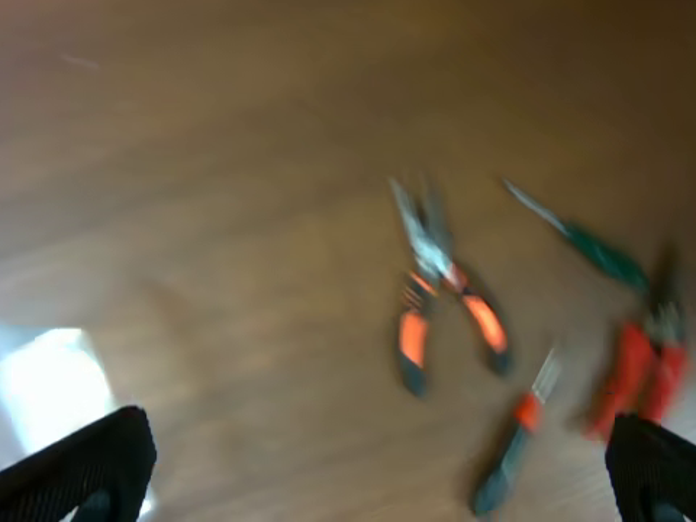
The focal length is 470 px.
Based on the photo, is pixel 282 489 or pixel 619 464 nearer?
pixel 619 464

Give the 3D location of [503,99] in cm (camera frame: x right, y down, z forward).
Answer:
(12.8, -13.3, 37.7)

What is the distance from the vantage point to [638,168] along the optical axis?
0.367m

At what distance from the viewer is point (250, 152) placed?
0.382 meters

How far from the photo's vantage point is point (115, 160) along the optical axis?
15.20 inches

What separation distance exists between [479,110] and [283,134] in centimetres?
16.0

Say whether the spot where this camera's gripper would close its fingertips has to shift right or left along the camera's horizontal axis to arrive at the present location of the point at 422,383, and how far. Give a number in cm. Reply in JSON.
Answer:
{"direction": "right", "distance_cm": 5.2}

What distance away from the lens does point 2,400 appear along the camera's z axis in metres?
0.375

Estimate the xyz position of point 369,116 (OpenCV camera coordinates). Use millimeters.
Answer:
(18, -117, 380)

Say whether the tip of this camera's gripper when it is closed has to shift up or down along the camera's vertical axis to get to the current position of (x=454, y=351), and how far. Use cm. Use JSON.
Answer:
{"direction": "down", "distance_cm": 3.6}

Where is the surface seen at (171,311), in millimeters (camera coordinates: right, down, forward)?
(-136, 39, 375)

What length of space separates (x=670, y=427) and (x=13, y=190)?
1.809 feet

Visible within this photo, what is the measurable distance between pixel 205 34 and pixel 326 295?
0.775ft

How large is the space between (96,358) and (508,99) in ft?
1.267

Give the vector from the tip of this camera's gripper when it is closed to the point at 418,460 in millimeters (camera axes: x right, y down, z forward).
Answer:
(48, 119, 263)

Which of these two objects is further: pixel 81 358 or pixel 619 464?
pixel 81 358

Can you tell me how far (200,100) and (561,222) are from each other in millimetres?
307

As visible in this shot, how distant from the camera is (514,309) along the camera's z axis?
1.192 feet

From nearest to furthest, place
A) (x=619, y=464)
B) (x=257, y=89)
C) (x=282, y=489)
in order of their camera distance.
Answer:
(x=619, y=464) < (x=282, y=489) < (x=257, y=89)

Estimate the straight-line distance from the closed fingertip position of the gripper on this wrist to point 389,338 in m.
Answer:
0.274

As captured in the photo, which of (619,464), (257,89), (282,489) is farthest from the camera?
(257,89)

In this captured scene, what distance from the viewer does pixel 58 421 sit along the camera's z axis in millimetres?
372

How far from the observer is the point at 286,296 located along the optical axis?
0.372m

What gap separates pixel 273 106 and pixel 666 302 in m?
0.353

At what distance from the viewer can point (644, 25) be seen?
14.86 inches

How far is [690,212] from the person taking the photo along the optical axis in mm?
363
